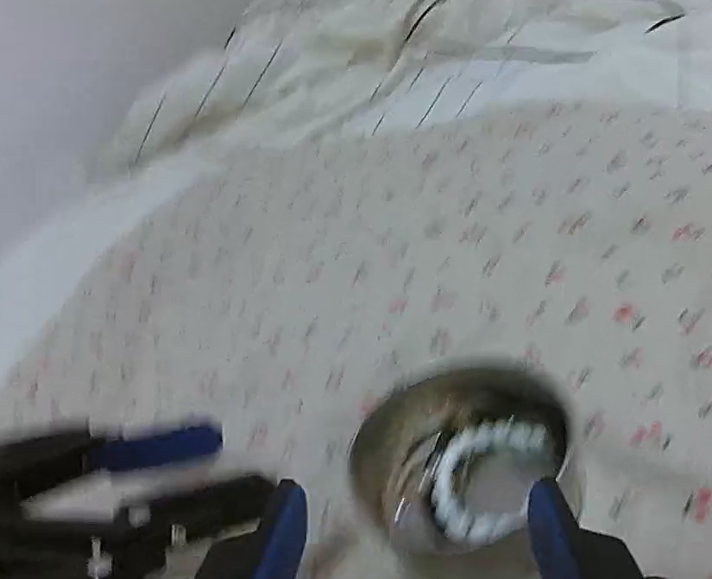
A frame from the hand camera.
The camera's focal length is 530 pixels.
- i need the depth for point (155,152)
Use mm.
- That's 696 mm.
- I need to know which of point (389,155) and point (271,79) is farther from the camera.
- Point (271,79) is deeper.
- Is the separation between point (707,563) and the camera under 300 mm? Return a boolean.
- True
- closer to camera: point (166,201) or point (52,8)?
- That's point (166,201).
